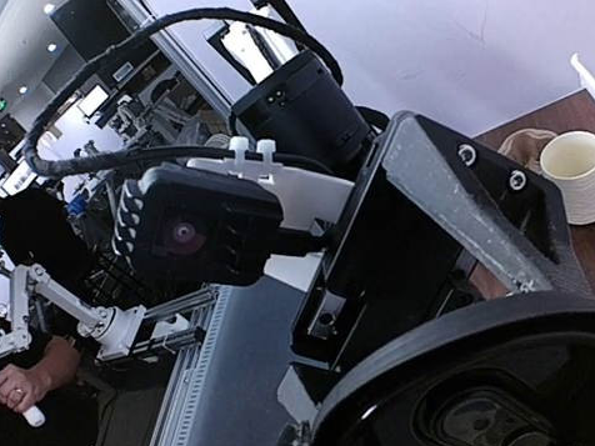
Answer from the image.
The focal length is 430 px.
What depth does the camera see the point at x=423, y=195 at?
Roughly 0.115 m
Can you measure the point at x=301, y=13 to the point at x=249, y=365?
Roughly 0.627 m
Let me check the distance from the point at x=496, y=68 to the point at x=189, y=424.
Roughly 0.868 m
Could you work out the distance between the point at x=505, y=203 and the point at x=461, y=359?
Roughly 0.082 m
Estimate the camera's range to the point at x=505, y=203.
Roughly 0.130 m
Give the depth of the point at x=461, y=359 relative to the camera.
Roughly 0.065 m
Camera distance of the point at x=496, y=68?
Roughly 0.690 m
